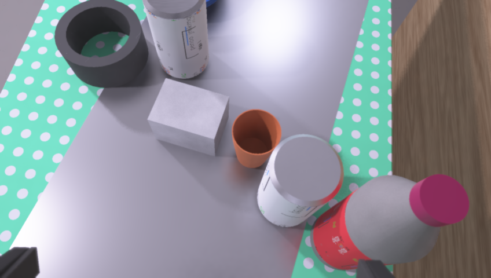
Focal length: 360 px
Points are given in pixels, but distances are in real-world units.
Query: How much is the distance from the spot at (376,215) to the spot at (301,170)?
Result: Approx. 7.5 centimetres
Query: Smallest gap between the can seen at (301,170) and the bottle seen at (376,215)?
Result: Approx. 0.9 centimetres
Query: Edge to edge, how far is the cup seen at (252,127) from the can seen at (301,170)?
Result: Approx. 0.9 centimetres
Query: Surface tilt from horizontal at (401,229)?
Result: Approx. 64°
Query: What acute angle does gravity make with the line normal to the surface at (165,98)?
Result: Approx. 0°
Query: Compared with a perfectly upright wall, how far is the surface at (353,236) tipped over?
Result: Approx. 0°
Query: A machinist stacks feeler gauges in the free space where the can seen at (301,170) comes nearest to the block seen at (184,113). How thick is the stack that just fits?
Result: Approx. 6.5 centimetres
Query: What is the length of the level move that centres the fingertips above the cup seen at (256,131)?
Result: Approx. 14.9 centimetres
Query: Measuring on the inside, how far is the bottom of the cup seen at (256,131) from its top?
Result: Approx. 6.2 centimetres
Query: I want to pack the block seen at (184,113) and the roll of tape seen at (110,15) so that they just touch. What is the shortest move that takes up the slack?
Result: Approx. 6.0 centimetres
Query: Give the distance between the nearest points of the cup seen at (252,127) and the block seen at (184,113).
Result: Approx. 1.6 centimetres
